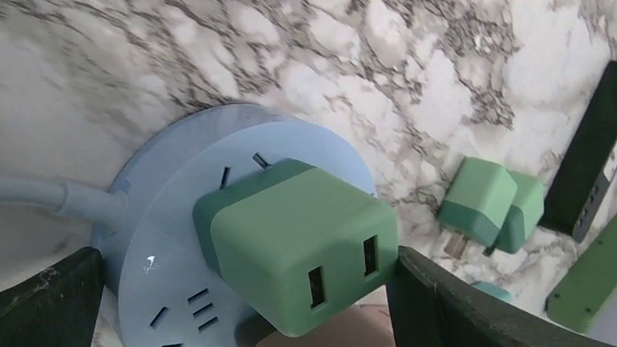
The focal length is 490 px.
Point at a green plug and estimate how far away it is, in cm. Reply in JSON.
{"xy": [297, 233], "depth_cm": 12.1}
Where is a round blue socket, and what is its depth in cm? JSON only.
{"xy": [176, 311], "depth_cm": 15.3}
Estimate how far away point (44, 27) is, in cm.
13.1
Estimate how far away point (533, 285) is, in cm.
48.7
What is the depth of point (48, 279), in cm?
11.2
